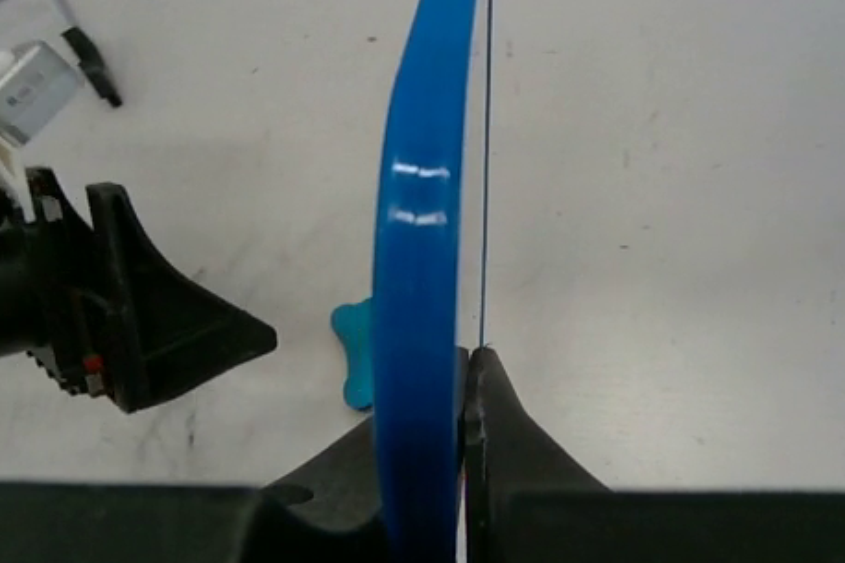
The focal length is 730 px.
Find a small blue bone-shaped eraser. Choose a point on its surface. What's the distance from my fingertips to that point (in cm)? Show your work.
Where the fingertips would meet: at (460, 364), depth ≈ 14.9 cm
Small blue bone-shaped eraser: at (349, 318), depth ≈ 48.4 cm
Ahead = object depth - fingertip depth = 48.4 - 14.9 = 33.5 cm
Right of the fingertips ≈ -8.8 cm
Down from the fingertips ≈ 0.6 cm
Total distance = sqrt(ahead^2 + right^2 + down^2) = sqrt(33.5^2 + (-8.8)^2 + 0.6^2) = 34.6 cm
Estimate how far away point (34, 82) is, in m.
0.298
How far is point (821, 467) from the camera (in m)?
0.445
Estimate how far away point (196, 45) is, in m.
0.599
